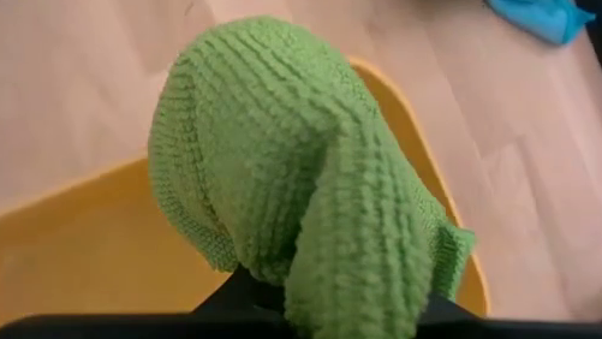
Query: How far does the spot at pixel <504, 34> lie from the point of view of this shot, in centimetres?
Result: About 28.9cm.
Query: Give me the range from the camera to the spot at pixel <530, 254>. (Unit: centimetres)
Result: About 26.5cm.
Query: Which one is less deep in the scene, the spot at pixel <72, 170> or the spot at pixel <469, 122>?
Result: The spot at pixel <72, 170>.
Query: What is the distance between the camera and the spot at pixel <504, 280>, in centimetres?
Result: About 25.3cm.
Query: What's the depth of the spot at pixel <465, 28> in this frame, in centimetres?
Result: About 27.6cm.
